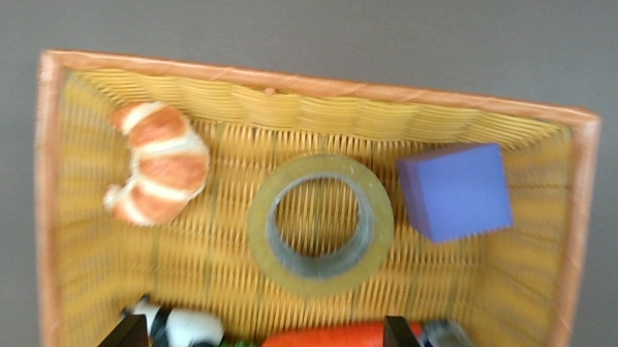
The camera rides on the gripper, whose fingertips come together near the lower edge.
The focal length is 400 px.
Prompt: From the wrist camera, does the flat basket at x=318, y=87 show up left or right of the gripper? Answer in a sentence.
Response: To center on the flat basket at x=318, y=87, the arm must translate right.

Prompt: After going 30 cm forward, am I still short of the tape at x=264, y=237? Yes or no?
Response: no

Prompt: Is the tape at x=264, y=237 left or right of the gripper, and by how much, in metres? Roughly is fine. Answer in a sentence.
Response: The lateral offset of the tape at x=264, y=237 from the gripper fingertips is 0.01 m left.

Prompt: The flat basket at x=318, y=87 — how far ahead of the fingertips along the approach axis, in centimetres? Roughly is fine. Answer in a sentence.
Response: The flat basket at x=318, y=87 lies ahead of the gripper tips, along the gripper axis, by 13 cm.

